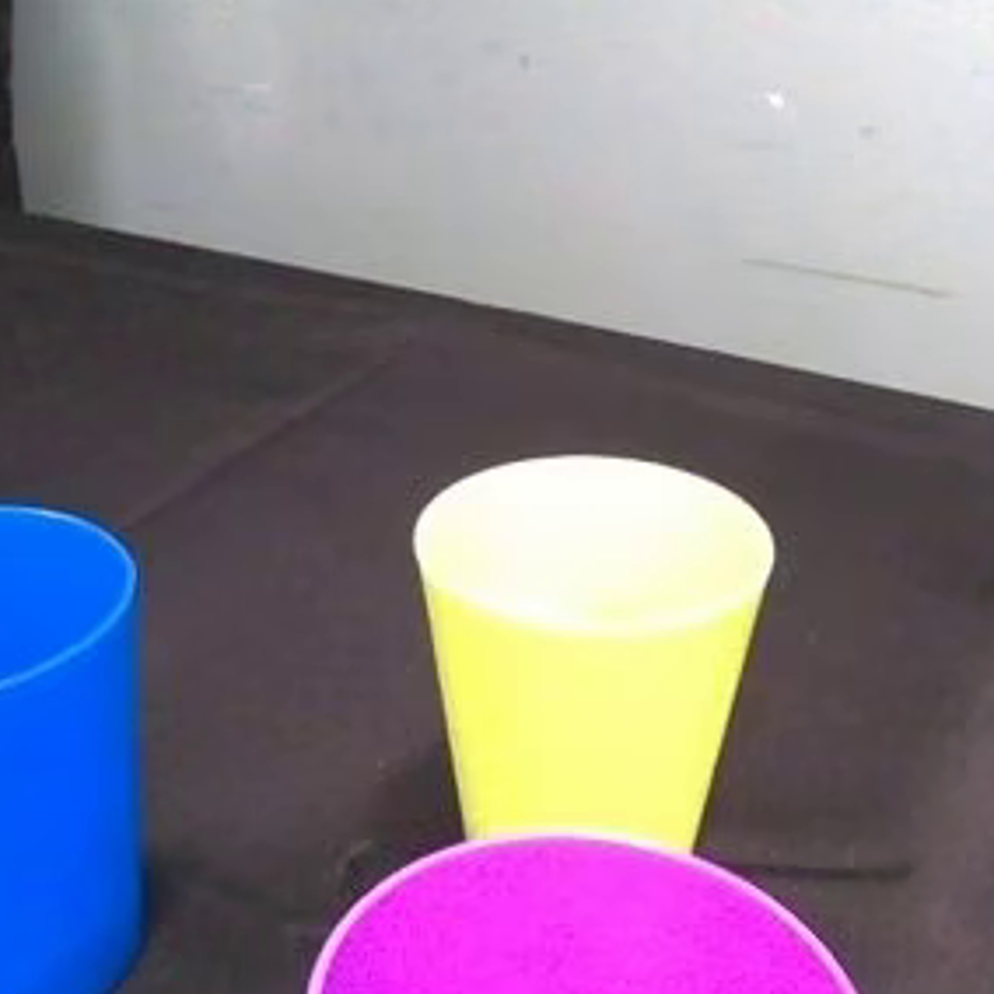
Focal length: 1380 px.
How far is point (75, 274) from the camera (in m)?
0.605
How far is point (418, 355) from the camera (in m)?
0.537
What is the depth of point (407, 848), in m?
0.301
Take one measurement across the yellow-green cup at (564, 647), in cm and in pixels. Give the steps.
Actual span ≈ 5.3 cm
Endpoints: (436, 639), (743, 659)
Span in pixels = √((743 - 436)² + (659 - 639)²) = 308 px
